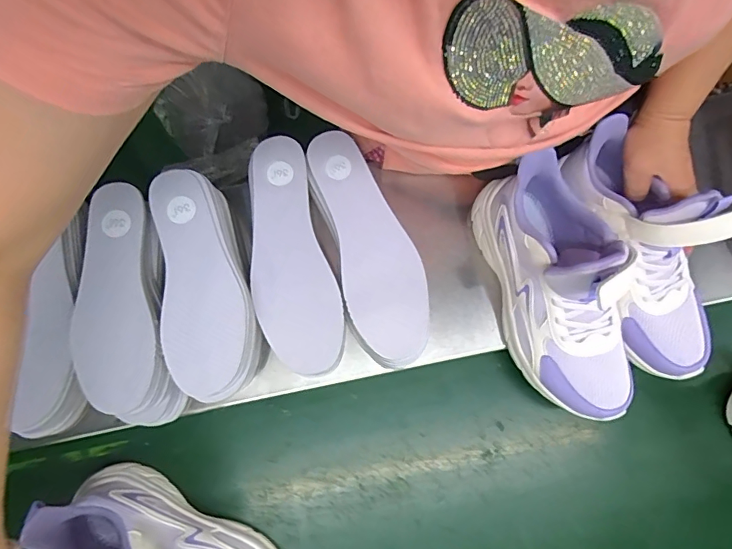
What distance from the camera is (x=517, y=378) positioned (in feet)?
1.58

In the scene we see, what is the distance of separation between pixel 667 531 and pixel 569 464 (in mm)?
116

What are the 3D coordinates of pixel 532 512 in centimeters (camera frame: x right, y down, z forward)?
(17.0, 24.3, 46.5)

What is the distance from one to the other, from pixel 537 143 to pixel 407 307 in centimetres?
18.3

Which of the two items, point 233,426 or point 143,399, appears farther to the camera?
point 233,426

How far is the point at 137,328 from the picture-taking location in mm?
418

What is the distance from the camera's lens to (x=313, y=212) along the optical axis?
0.46m

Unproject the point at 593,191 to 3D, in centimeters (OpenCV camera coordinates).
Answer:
(21.3, -7.8, 42.8)

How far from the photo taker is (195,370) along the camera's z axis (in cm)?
38.5

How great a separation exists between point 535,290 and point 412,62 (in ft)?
0.85

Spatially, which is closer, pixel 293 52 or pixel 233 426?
pixel 293 52

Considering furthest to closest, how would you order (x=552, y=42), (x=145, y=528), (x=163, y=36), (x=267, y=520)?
(x=267, y=520) → (x=145, y=528) → (x=552, y=42) → (x=163, y=36)

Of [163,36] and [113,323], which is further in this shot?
[113,323]

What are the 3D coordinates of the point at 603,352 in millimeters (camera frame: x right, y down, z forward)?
(217, 72, 416)

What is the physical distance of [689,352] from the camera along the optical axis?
42.4 cm

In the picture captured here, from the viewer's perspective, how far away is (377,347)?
1.398ft

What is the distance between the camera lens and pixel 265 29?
0.19 metres

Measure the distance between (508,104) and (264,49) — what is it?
0.497ft

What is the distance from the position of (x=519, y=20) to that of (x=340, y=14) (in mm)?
88

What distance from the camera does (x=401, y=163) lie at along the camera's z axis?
1.646 feet

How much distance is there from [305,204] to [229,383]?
0.625 feet

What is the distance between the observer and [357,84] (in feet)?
0.75

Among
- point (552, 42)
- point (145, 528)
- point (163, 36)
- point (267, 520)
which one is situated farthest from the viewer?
point (267, 520)
